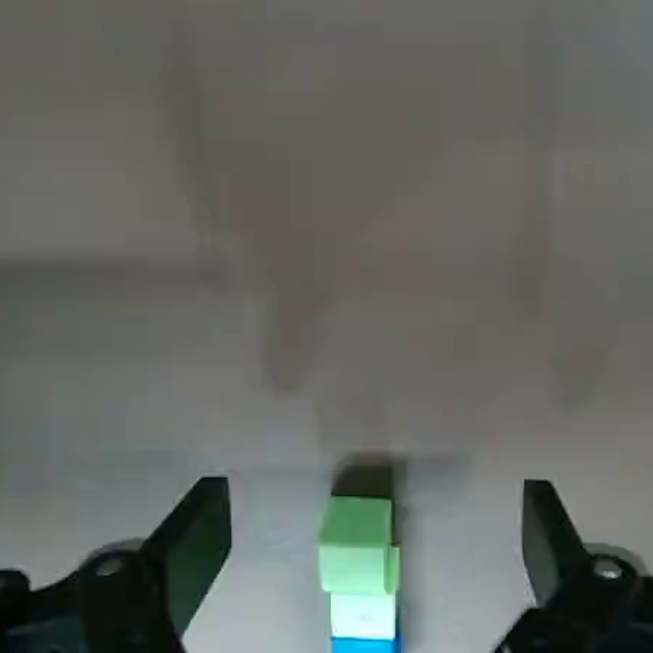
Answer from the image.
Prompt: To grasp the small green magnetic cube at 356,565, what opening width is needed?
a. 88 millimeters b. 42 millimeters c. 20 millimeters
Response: c

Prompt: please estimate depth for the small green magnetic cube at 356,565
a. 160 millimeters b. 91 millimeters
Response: a

